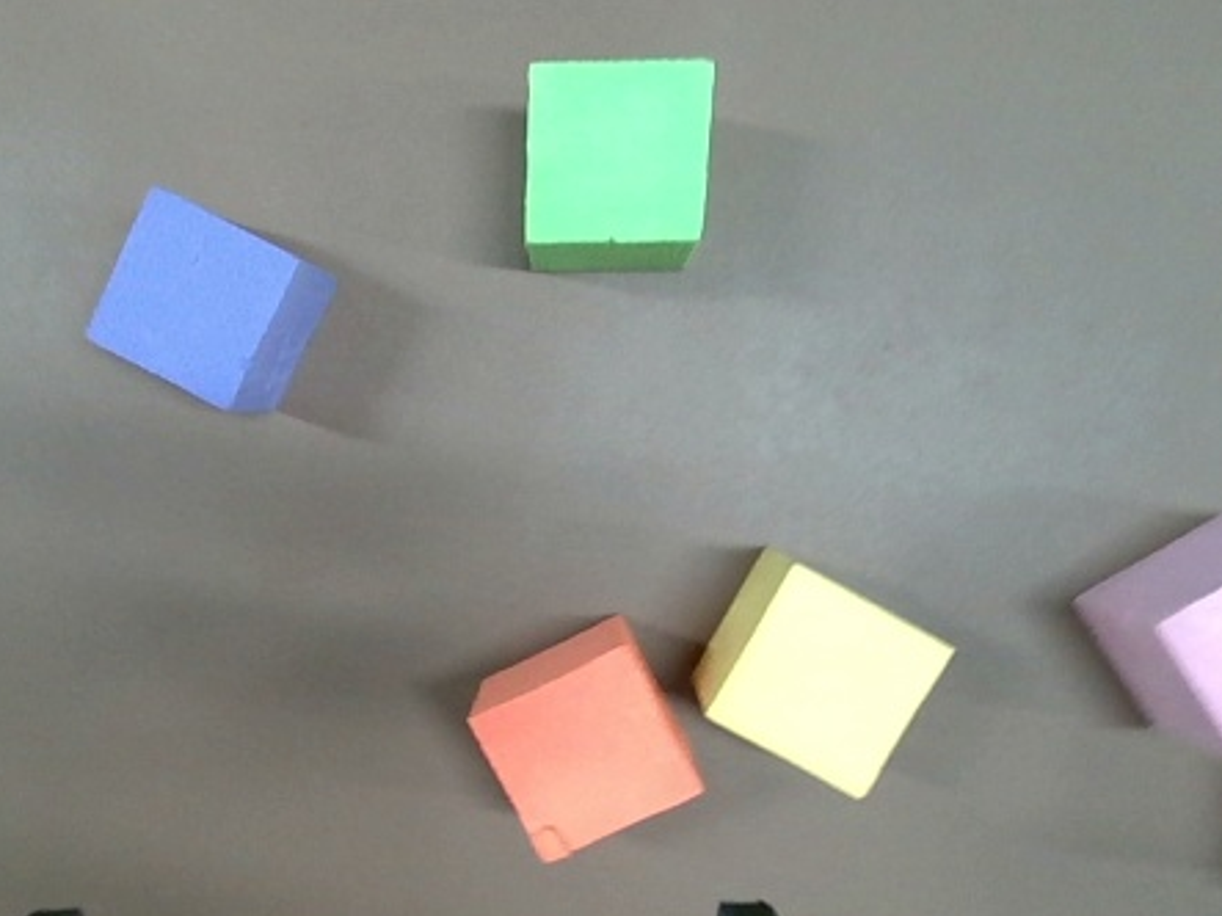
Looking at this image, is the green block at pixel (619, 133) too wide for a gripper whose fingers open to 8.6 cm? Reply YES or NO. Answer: NO
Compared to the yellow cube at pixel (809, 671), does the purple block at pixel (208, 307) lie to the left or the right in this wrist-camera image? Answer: left
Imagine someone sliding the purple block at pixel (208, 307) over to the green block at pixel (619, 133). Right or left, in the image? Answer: right
